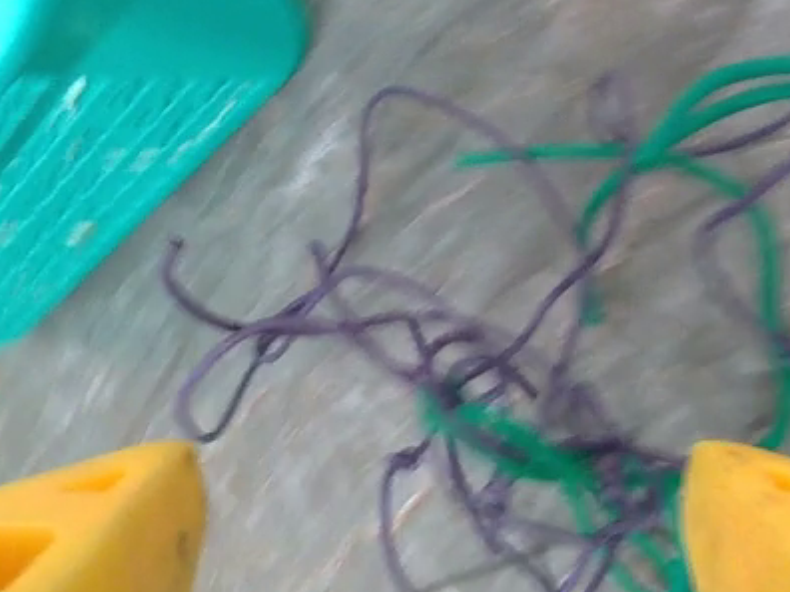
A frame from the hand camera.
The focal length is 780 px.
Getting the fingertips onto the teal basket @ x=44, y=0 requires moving 2.6 inches to the left, 1.7 inches up and 2.3 inches forward.
